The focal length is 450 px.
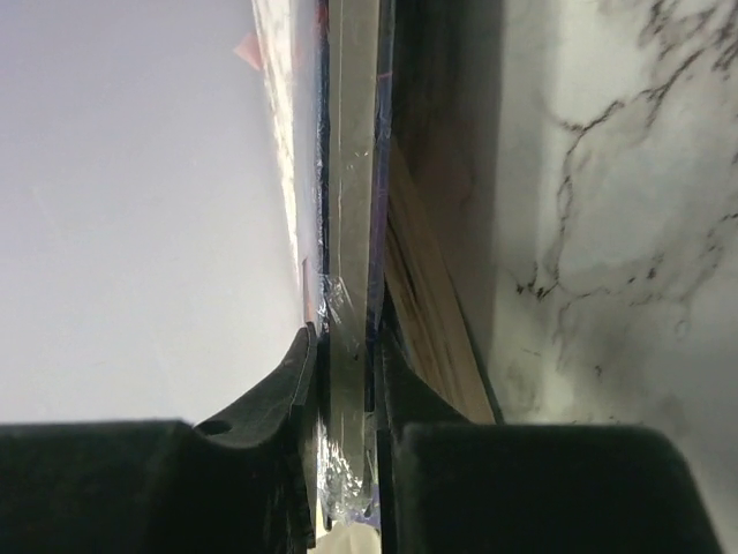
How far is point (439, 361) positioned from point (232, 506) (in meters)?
0.13

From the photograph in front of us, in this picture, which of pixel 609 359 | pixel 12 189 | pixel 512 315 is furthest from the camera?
pixel 12 189

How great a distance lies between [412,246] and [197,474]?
0.15m

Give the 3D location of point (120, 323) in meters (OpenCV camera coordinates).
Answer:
(-0.377, 0.065, 0.670)

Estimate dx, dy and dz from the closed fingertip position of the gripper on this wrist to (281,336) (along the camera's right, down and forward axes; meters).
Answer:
(-0.153, 0.079, 0.645)

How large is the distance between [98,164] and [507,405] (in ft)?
1.88

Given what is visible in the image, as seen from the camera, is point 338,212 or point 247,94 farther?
point 247,94

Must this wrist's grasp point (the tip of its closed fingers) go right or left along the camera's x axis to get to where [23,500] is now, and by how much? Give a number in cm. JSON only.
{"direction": "left", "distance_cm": 1.7}

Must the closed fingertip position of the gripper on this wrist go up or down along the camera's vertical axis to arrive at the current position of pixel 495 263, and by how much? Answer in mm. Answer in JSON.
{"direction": "up", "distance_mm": 25}

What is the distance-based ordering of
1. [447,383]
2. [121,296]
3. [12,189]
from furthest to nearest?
[121,296]
[12,189]
[447,383]

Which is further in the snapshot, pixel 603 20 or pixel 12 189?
pixel 12 189

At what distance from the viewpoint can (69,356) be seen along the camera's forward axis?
26.28 inches

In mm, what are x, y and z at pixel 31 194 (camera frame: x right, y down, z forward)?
(-411, -103, 538)

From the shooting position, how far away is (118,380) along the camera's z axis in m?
0.72

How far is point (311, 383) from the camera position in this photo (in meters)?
0.10

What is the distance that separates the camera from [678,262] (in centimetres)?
8.8

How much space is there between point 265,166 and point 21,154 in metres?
0.28

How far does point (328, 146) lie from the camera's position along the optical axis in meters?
0.11

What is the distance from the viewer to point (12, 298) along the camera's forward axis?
1.948ft

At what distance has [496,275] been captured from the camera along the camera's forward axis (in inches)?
5.98

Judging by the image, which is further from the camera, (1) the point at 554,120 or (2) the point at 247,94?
(2) the point at 247,94

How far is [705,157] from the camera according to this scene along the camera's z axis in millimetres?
79

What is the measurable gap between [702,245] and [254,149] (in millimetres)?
591

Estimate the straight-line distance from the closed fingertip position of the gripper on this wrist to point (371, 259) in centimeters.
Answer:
4.3

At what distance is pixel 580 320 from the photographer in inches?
4.65

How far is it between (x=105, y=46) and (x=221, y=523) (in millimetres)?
594

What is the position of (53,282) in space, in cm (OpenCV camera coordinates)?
(-43.0, 0.3, 60.3)
